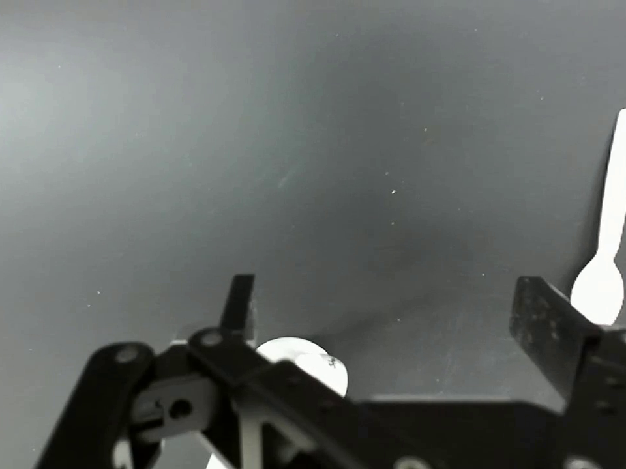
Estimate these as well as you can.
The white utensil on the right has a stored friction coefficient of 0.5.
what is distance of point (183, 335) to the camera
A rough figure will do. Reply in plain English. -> 36 centimeters, roughly.
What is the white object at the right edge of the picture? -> A spoon
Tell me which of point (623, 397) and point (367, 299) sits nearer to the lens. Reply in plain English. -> Point (623, 397), by the look of it.
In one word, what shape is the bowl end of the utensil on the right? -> Oval
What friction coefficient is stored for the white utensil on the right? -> 0.5
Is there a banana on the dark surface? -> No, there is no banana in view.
